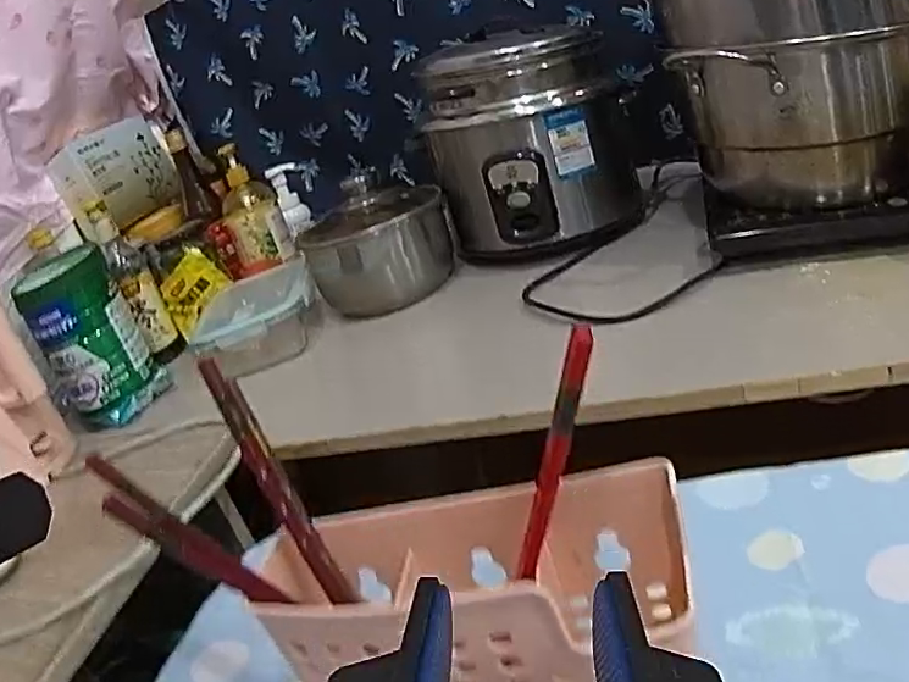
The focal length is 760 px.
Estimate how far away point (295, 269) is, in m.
0.902
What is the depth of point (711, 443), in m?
0.630
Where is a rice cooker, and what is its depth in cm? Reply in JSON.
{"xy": [525, 133], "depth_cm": 78.1}
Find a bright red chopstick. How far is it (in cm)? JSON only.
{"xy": [578, 337], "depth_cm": 29.0}
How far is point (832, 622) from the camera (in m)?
0.379
